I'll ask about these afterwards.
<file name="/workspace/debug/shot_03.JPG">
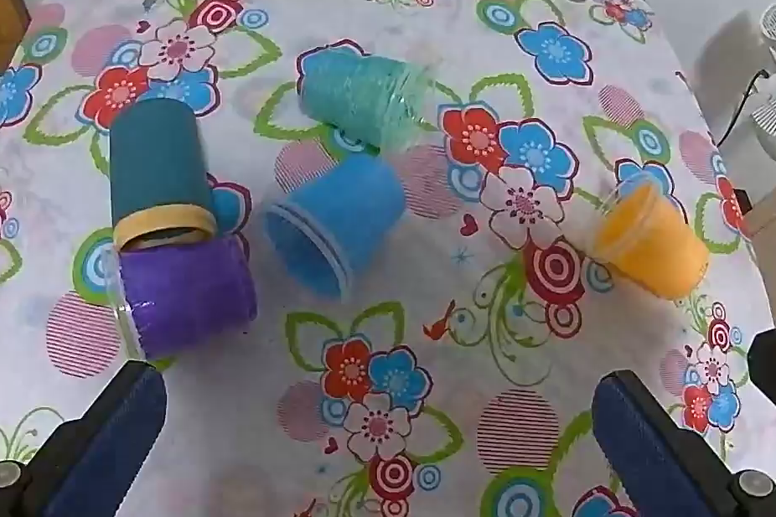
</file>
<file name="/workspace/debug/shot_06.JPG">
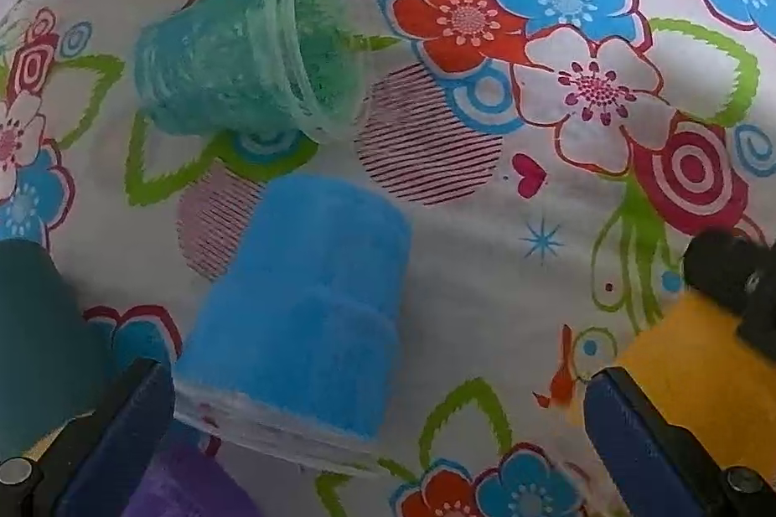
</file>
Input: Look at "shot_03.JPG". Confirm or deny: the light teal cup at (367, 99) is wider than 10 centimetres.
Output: no
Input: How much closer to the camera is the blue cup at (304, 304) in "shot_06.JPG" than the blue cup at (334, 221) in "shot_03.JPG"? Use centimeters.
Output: 15.0 centimetres
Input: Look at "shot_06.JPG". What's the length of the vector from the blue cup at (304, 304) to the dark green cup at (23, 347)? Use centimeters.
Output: around 11.9 centimetres
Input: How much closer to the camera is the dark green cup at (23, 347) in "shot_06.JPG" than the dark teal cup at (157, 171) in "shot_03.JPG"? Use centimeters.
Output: 14.0 centimetres
